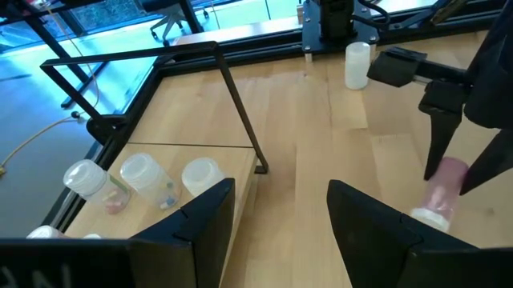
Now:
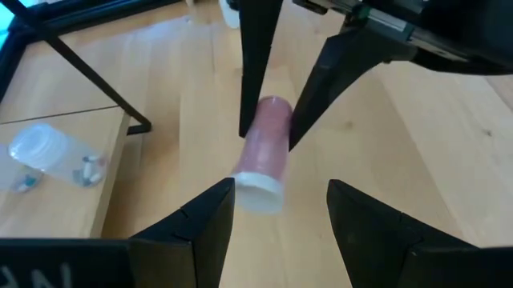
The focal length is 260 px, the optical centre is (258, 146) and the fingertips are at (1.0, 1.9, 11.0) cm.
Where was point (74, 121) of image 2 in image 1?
[210, 153]
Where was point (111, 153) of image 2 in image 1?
[242, 191]
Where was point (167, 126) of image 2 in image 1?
[283, 172]
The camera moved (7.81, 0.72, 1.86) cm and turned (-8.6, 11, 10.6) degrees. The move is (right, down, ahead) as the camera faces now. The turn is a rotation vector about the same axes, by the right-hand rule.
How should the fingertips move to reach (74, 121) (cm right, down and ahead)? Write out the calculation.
Same point in image 1: (210, 153)
Lens distortion: small
Corrected for the turn = (210, 153) rotated by (8.6, -11, -10.6) degrees = (154, 127)
Parallax in x = 154 − 74 = 80 px
Pixels from centre = 154 − 258 = -104 px
Depth = (focal length × move right − pixels from centre × move ahead) ÷ parallax = (260 × 7.81 − (-104) × 1.86) ÷ 80 = (2030.6 − (-193.44)) ÷ 80 = 2224.04 ÷ 80 = 27.8 cm
Right of the camera ≈ -20.0 cm
Down from the camera ≈ -2.7 cm
From the fingertips = (right, down, depth) − fingertips = (-20.0, -2.7, 27.8) − (1.0, 1.9, 11.0) = (-21.0, -4.6, 16.8) cm
If I closed now, would that point be between the fingertips? no
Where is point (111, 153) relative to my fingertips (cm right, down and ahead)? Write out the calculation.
Same point in image 1: (242, 191)
Lens distortion: small
Corrected for the turn = (242, 191) rotated by (8.6, -11, -10.6) degrees = (197, 159)
Parallax in x = 197 − 111 = 86 px
Pixels from centre = 197 − 258 = -61 px
Depth = (focal length × move right − pixels from centre × move ahead) ÷ parallax = (260 × 7.81 − (-61) × 1.86) ÷ 86 = (2030.6 − (-113.46)) ÷ 86 = 2144.06 ÷ 86 = 24.9 cm
Right of the camera ≈ -14.3 cm
Down from the camera ≈ 0.7 cm
From the fingertips = (right, down, depth) − fingertips = (-14.3, 0.7, 24.9) − (1.0, 1.9, 11.0) = (-15.3, -1.2, 13.9) cm
If I closed now, would that point be between the fingertips? no
